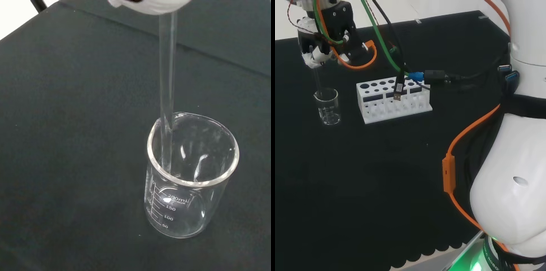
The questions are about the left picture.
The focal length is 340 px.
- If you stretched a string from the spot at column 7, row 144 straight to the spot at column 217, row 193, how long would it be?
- The distance of the spot at column 7, row 144 from the spot at column 217, row 193 is about 9.2 in.
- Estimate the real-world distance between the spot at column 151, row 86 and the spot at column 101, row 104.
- The actual distance between the spot at column 151, row 86 and the spot at column 101, row 104 is close to 2.8 in.
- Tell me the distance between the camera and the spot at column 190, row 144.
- Relative to the camera, the spot at column 190, row 144 sits at a depth of 11.6 in.
